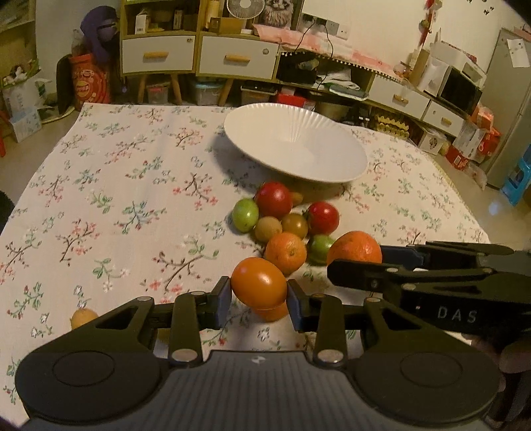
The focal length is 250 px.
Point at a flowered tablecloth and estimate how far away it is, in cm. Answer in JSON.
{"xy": [116, 199], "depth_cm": 24.6}
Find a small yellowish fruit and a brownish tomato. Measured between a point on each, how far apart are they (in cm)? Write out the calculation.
Small yellowish fruit: pixel (267, 228), depth ≈ 23.5 cm
Brownish tomato: pixel (295, 225), depth ≈ 24.1 cm
Offset across the image ≈ 2.7 cm
Depth offset = 24.1 - 23.5 = 0.6 cm
Distance = sqrt(offset across the image^2 + depth offset^2) = sqrt(2.7^2 + 0.6^2) = 2.8 cm
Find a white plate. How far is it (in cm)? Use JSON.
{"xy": [332, 166], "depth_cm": 33.1}
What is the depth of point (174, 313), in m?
0.085
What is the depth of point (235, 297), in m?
0.203
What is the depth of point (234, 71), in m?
1.000
